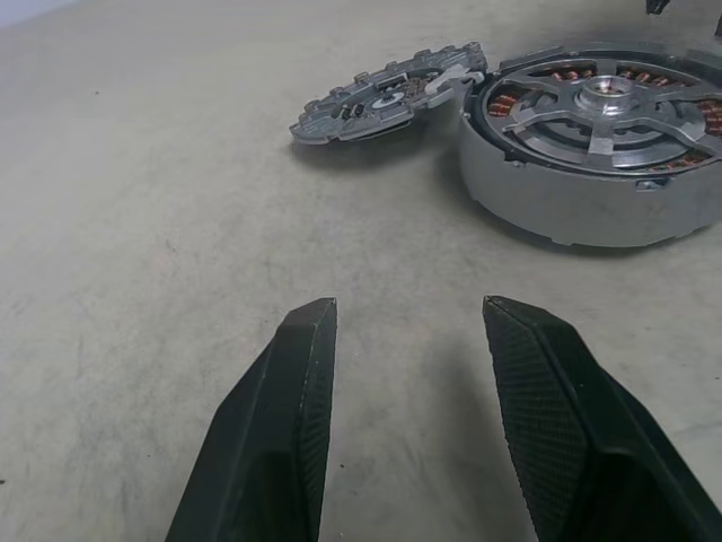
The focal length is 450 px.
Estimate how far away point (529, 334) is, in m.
0.082
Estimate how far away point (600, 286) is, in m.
0.110
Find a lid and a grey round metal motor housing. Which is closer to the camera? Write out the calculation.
Lid: pixel (381, 101), depth ≈ 17.2 cm
Grey round metal motor housing: pixel (590, 143), depth ≈ 12.0 cm
Compare the depths: 12.0 < 17.2
Closer to the camera: grey round metal motor housing
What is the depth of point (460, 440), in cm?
8.4
